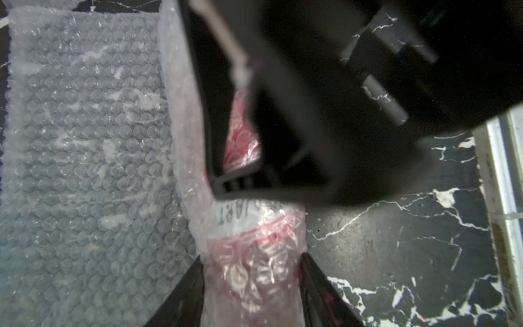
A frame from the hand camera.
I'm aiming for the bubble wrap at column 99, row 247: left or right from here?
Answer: left
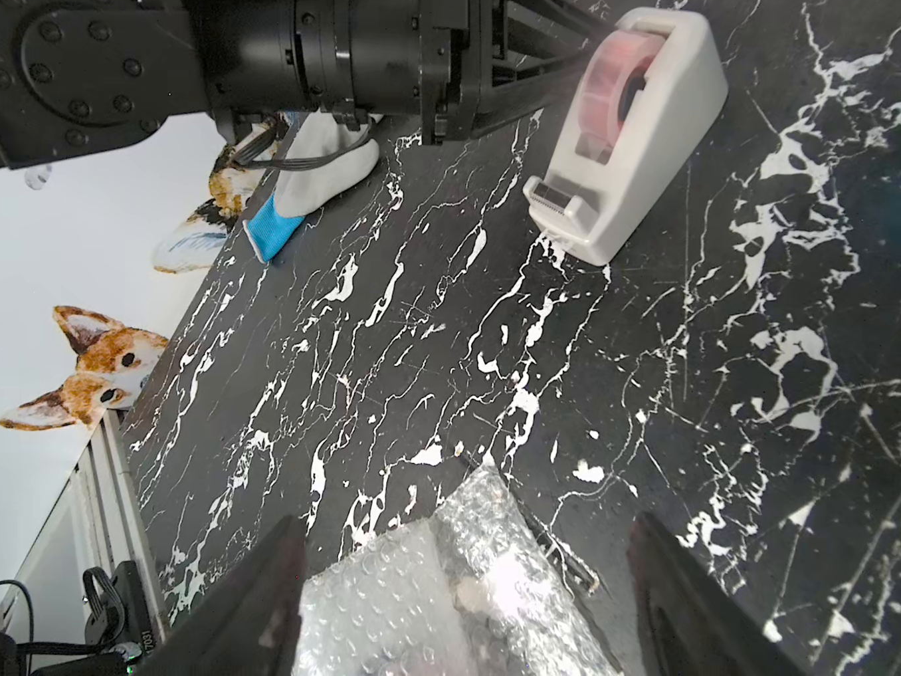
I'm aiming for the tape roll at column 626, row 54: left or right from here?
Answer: right
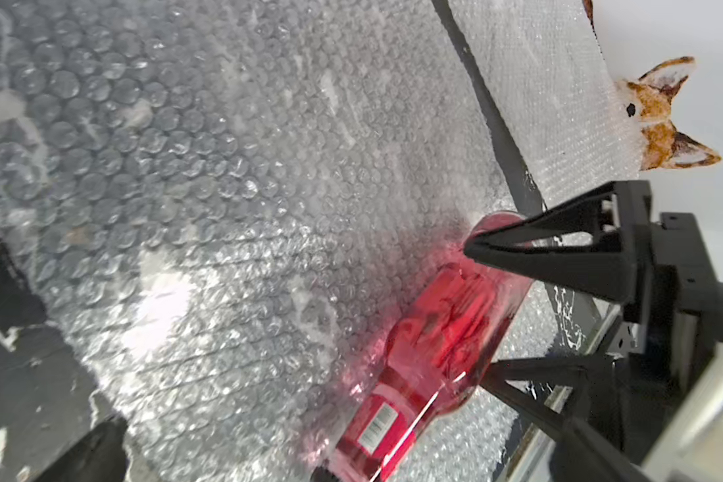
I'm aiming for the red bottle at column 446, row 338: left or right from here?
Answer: right
